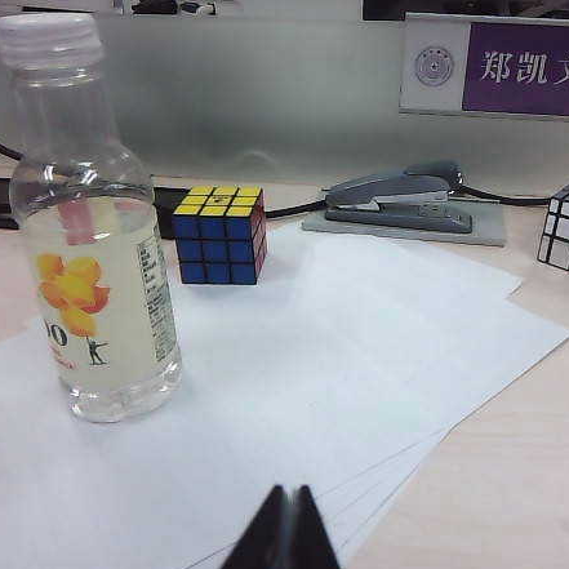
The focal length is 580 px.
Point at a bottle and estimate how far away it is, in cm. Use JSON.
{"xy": [90, 235], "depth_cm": 26.7}
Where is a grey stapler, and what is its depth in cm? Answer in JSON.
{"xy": [399, 201], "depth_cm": 52.6}
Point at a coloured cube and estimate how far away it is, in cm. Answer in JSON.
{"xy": [219, 232], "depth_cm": 42.4}
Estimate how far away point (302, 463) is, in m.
0.29
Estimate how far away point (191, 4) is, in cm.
70.2
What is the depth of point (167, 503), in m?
0.27
